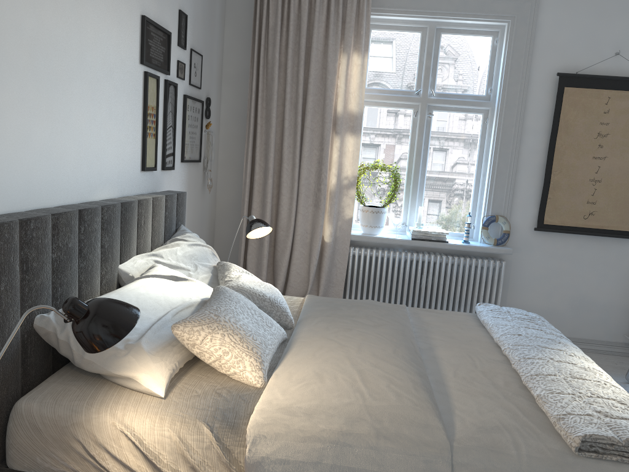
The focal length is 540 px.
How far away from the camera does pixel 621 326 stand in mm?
4132

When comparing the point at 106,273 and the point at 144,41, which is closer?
the point at 106,273

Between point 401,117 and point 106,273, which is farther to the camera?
point 401,117

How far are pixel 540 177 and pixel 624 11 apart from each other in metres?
1.25

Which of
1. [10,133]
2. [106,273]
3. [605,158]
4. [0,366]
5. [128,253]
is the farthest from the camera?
[605,158]

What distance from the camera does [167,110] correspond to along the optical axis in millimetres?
3072

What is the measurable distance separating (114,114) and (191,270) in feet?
2.62

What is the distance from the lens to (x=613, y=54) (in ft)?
12.6

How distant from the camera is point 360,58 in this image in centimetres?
379

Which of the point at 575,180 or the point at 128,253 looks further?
the point at 575,180

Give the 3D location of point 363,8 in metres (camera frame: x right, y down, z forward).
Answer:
(0.34, -1.63, 3.75)

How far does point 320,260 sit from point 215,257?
4.30 ft

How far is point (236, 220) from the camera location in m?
4.31

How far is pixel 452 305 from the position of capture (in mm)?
4097

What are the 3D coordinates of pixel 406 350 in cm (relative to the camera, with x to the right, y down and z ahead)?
(35, 40, 208)

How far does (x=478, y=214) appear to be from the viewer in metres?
4.18

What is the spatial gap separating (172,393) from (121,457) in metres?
0.24

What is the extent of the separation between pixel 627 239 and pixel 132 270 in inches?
139

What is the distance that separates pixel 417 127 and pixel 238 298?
2543 mm

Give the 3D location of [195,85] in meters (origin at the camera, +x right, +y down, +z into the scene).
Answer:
(-0.78, -1.04, 3.54)

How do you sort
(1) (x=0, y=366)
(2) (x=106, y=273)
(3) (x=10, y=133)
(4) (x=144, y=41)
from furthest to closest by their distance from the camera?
1. (4) (x=144, y=41)
2. (2) (x=106, y=273)
3. (3) (x=10, y=133)
4. (1) (x=0, y=366)

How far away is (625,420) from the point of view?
63.8 inches

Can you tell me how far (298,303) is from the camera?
113 inches
